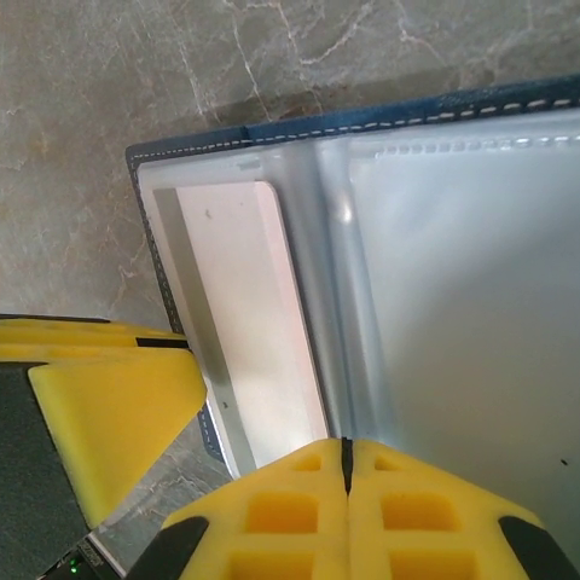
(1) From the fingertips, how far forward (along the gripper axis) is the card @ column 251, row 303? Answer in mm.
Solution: Approximately 28 millimeters.
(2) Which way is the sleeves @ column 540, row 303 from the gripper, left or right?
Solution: Right.
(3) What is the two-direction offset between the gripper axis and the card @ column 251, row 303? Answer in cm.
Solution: 2.3 centimeters left and 2.1 centimeters up.
